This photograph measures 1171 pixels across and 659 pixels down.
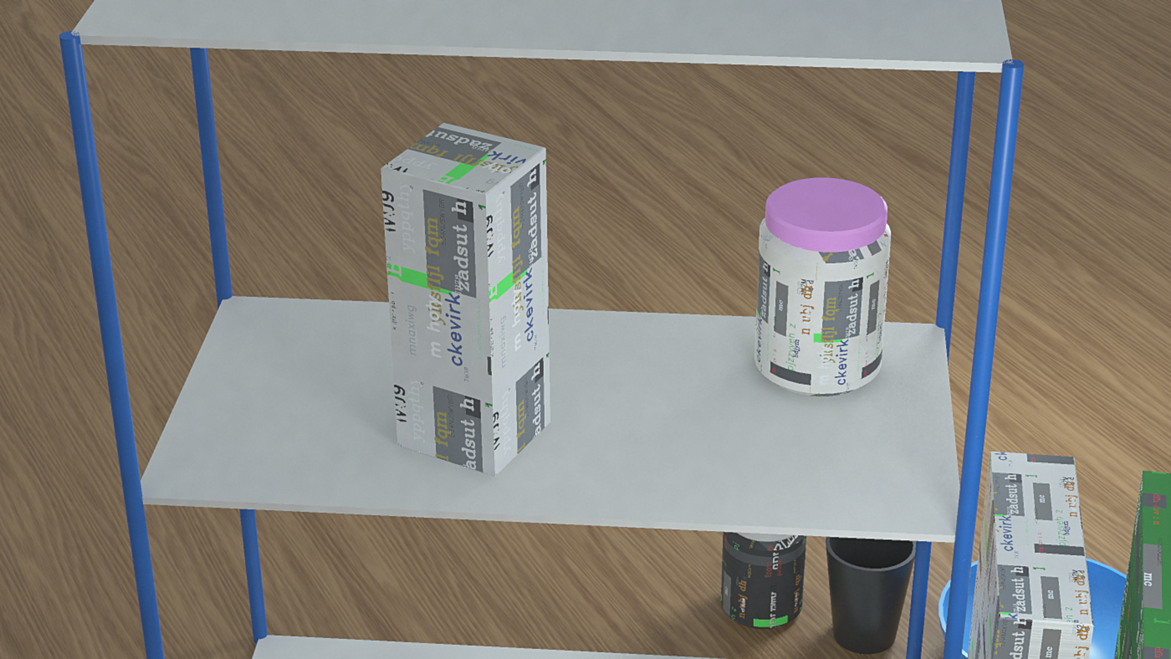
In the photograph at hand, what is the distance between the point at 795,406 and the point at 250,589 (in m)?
0.496

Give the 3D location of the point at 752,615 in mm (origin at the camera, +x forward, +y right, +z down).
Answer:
(1725, 131, 224)

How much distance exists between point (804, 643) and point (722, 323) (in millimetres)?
324

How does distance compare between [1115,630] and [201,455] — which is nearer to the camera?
[201,455]

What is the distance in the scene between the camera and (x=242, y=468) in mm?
1383

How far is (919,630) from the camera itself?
65.43 inches

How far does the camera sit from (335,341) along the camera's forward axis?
1.514 metres

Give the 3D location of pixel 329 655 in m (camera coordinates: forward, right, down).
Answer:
(1.706, -0.198, 0.253)

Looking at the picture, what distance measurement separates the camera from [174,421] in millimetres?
1430

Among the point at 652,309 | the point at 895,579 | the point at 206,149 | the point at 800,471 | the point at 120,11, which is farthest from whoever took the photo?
the point at 652,309

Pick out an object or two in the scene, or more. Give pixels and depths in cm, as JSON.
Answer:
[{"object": "box", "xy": [468, 295], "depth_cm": 131.4}, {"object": "cup", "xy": [867, 590], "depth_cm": 166.9}]

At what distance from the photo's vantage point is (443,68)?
8.708 feet

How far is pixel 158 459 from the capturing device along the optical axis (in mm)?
1393

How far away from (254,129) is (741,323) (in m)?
1.120

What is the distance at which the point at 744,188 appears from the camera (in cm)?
238.2

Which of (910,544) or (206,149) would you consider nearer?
(206,149)

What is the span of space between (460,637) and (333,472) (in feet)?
1.274

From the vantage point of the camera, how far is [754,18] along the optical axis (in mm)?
1212
